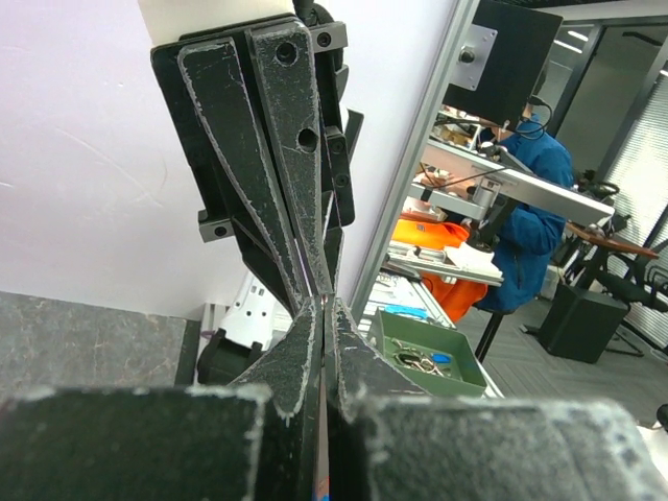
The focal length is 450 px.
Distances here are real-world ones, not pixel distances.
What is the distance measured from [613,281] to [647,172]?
1.39 m

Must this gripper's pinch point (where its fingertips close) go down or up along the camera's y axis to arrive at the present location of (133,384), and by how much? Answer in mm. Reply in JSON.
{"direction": "down", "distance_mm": 173}

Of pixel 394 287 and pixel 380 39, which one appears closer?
pixel 380 39

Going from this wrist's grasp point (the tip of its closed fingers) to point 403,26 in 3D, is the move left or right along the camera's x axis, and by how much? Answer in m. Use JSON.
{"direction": "right", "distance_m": 0.115}

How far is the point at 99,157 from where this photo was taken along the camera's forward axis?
72.7 cm

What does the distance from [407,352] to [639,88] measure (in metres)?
4.53

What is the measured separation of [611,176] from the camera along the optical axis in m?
4.40

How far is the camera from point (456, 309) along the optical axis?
5.324ft

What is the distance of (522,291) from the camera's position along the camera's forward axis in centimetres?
157.5

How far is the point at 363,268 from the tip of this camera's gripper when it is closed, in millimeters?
749

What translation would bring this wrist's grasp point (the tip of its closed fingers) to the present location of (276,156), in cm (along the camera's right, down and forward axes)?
(-2.0, -5.5, 2.4)

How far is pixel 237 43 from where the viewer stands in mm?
165

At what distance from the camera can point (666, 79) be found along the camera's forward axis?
4139 millimetres

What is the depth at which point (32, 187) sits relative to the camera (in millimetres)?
725

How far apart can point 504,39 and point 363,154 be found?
0.36 meters

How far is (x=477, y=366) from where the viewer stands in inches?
34.10

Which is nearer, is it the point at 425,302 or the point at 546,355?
the point at 425,302

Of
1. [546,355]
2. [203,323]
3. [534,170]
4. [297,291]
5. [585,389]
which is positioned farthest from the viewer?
[546,355]

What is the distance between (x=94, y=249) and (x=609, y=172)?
15.614 feet

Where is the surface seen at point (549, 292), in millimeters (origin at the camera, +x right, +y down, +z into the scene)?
(1786, 351, 3740)

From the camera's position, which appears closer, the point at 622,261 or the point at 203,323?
the point at 203,323

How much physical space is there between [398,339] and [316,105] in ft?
2.73

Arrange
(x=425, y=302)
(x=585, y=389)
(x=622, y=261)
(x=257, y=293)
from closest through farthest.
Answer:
(x=257, y=293)
(x=425, y=302)
(x=585, y=389)
(x=622, y=261)

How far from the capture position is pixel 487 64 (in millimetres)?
879

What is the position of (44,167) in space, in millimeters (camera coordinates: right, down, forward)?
(-468, -134, 718)

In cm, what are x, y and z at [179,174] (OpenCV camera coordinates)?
(-26.3, -12.8, 76.1)

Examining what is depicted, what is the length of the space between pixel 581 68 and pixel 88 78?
5054 millimetres
